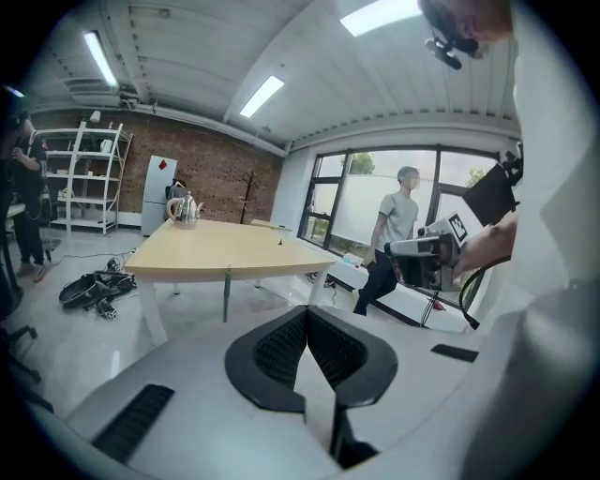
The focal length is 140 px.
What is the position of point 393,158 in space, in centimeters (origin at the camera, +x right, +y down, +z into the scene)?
(151.7, -135.6, 195.4)

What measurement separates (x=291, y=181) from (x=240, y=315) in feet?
10.637

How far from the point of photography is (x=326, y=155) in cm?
302.7

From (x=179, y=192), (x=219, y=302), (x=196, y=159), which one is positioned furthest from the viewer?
(x=196, y=159)

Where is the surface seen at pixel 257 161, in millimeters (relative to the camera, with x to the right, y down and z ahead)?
(-1192, -2041, 3344)

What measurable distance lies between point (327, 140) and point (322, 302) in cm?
299.1

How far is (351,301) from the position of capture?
1.830 m

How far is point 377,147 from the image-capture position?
2124mm

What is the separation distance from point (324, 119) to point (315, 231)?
2361 mm

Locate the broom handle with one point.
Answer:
[227, 295]

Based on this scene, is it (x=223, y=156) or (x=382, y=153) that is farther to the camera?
(x=223, y=156)

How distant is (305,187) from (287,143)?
4.796 feet

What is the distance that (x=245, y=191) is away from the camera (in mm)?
3373

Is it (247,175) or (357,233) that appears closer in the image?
(357,233)

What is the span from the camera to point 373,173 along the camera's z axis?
2.228 meters

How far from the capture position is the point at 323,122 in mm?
2270

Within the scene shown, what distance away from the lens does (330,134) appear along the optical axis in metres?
2.445

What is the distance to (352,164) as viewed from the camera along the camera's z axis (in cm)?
253.8
